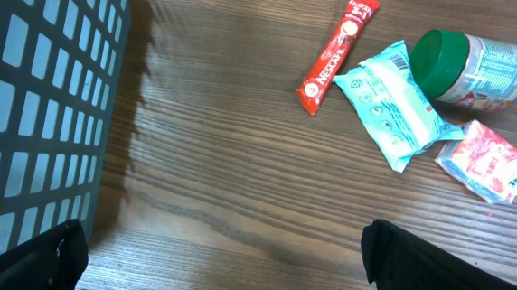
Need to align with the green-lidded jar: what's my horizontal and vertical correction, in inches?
8.5in to the right, 0.4in up.
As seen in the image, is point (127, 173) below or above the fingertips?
Above.
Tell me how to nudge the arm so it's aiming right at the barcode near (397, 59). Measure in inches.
6.9in to the right, 0.3in up.
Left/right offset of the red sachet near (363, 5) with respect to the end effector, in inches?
6.1in to the right.
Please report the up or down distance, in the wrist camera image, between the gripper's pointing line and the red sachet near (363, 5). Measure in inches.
2.1in up.
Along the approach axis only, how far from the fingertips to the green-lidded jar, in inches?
7.7in.
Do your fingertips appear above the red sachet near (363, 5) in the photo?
No.
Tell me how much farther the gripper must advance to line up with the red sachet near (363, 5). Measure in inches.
11.5in.
